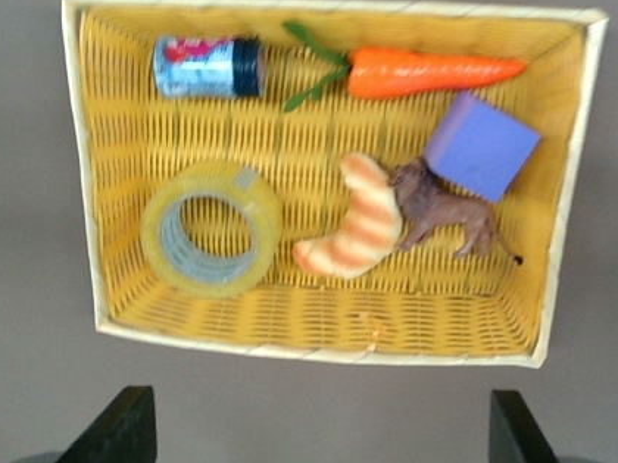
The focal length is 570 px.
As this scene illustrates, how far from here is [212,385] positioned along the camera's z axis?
1.940 feet

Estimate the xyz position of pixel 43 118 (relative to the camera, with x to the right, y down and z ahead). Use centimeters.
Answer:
(-23.1, -10.0, 51.5)

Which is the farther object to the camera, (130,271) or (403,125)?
(130,271)

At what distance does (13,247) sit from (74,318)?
0.09m

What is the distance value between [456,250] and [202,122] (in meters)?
0.25

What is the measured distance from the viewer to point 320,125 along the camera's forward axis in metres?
0.48

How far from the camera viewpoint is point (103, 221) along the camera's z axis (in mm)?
488

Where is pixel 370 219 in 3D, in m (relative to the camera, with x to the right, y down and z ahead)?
(0.052, -0.010, 0.478)

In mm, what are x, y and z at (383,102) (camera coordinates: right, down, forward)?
(63, -109, 470)

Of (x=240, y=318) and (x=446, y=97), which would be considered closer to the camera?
(x=446, y=97)

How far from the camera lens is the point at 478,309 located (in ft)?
1.65

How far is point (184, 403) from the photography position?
602 mm

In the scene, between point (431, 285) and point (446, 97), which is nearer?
point (446, 97)

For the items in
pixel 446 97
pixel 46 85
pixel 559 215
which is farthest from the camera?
pixel 46 85

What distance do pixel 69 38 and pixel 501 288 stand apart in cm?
40.6

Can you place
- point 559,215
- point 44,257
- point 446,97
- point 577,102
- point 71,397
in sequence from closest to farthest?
1. point 577,102
2. point 559,215
3. point 446,97
4. point 44,257
5. point 71,397

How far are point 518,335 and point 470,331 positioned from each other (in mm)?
41

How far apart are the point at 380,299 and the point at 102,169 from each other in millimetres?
262

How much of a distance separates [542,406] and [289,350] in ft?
0.87

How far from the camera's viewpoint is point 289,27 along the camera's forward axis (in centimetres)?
41.9

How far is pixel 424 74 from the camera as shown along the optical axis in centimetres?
43.2

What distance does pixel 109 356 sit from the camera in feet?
1.94

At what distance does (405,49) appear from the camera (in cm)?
43.7
